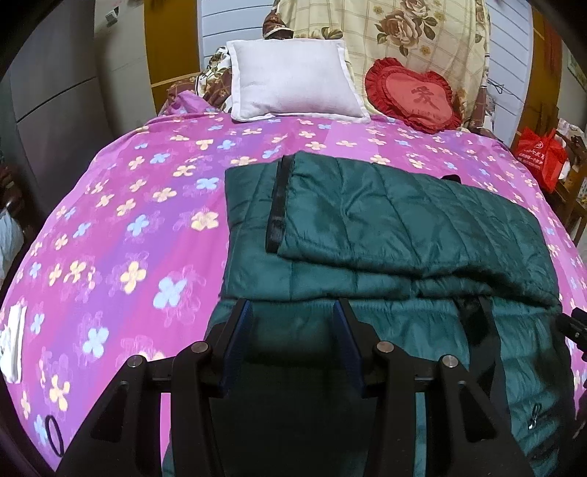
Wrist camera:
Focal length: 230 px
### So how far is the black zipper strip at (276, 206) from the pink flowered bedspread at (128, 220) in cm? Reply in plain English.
roughly 25.3 cm

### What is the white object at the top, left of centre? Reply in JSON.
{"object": "pillow"}

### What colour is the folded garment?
Dark green

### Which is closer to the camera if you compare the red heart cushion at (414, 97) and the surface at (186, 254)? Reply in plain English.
Going with the surface at (186, 254).

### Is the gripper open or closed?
Open

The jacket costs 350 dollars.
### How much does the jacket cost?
The jacket costs 350 dollars.

